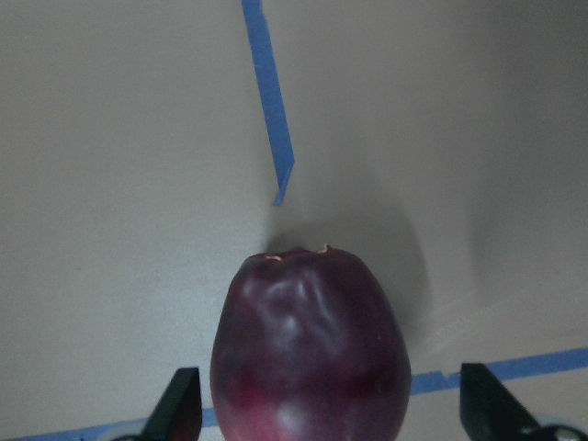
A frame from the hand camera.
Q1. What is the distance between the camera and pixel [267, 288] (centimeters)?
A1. 16.3 cm

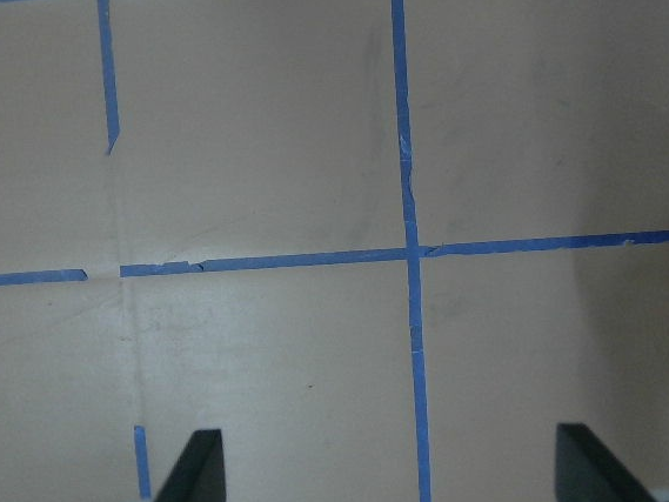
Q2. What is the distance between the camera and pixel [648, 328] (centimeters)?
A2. 44.6 cm

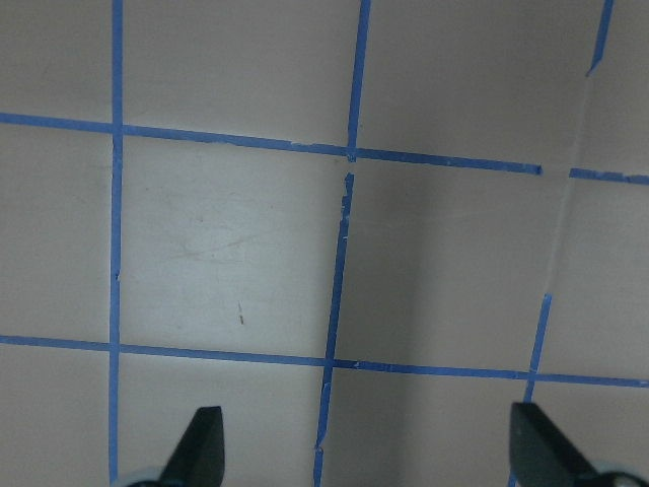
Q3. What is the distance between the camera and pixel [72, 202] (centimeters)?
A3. 48.8 cm

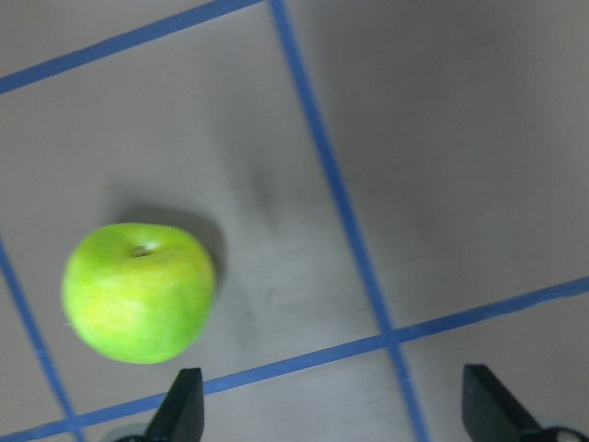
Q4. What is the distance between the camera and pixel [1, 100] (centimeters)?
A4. 28.1 cm

